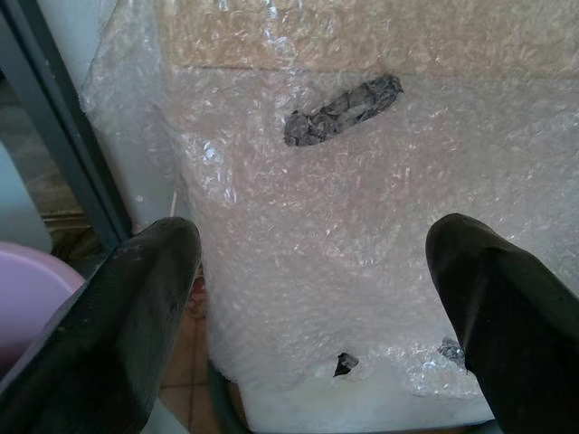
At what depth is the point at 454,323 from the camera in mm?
86

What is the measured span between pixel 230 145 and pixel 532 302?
145 mm

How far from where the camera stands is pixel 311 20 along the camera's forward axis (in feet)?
0.484

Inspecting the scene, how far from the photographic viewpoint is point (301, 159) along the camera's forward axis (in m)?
0.181

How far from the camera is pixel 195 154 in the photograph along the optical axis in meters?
0.182

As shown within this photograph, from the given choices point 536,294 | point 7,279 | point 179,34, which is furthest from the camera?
point 7,279

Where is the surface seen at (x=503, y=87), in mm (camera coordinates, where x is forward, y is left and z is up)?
(163, -97, 59)

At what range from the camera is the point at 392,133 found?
17.4 cm

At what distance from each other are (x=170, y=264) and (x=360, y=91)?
0.397ft

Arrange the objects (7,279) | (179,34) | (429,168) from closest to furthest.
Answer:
(179,34), (429,168), (7,279)

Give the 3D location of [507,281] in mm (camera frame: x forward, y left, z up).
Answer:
(67, -41, -12)

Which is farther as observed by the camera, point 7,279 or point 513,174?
point 7,279

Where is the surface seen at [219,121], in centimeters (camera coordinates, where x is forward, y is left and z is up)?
(17.2, 3.3, 4.5)

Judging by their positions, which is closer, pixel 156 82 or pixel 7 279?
pixel 156 82

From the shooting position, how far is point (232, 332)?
283 mm

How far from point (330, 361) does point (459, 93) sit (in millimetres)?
228

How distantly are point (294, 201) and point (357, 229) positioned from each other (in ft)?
0.133

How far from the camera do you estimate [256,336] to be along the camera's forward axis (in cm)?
28.6

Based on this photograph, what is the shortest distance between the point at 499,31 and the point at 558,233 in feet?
0.434

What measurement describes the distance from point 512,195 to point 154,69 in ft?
0.634

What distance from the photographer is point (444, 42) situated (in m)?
0.152

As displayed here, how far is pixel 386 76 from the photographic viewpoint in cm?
15.9

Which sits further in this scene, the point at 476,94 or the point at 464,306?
the point at 476,94
